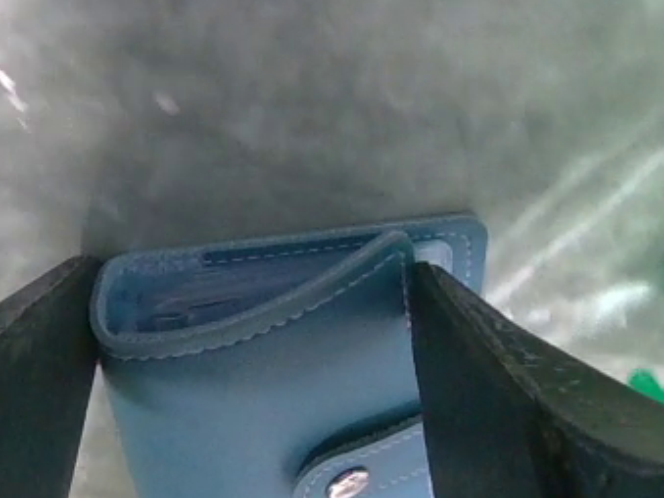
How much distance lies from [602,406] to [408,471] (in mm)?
94

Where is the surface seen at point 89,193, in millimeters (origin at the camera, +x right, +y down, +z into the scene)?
(-45, -10, 139)

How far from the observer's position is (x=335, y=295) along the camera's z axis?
14.1 cm

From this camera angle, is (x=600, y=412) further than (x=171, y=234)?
No

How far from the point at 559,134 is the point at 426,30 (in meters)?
0.038

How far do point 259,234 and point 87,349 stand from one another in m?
0.039

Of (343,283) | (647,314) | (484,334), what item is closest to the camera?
(484,334)

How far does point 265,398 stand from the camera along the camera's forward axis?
0.147m

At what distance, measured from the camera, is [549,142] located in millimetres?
152

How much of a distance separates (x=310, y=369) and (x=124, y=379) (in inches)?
1.36

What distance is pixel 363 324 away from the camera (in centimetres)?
14.7

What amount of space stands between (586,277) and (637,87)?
0.049 m

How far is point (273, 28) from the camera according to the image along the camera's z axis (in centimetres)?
12.6

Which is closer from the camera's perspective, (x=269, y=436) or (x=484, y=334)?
(x=484, y=334)

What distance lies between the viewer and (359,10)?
12.7 cm

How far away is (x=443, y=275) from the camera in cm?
13.8

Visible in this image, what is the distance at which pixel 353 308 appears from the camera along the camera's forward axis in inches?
5.66

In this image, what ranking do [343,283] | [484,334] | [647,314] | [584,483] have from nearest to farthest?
[584,483]
[484,334]
[343,283]
[647,314]

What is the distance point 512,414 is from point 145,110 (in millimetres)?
79

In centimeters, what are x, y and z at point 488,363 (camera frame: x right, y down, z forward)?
(2.0, 1.5, 10.3)

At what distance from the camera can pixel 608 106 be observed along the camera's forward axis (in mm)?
150

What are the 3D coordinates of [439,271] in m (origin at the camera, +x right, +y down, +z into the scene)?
(0.019, 0.004, 0.140)

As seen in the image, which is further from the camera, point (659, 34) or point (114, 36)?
point (659, 34)
